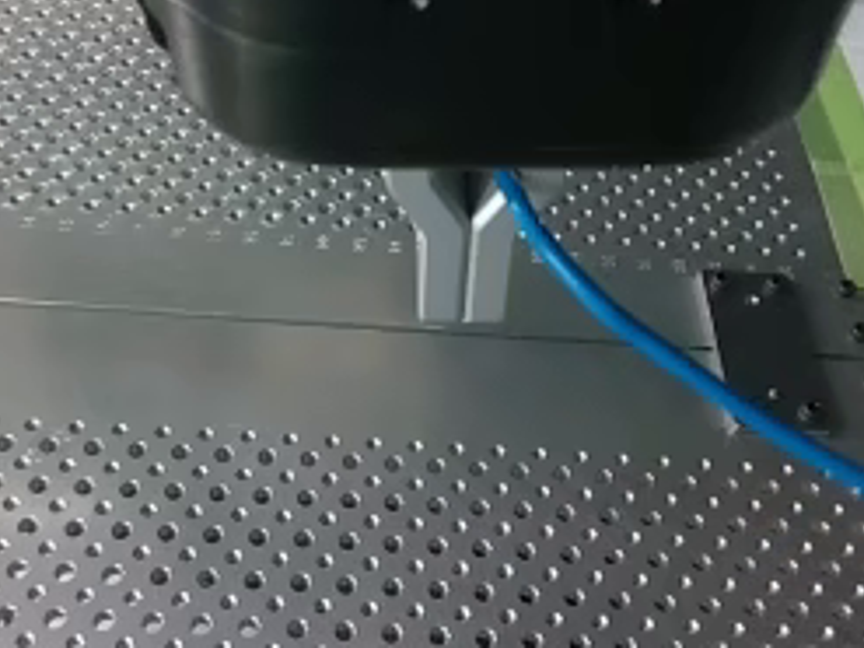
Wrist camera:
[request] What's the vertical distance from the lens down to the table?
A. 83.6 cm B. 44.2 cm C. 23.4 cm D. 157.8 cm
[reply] B
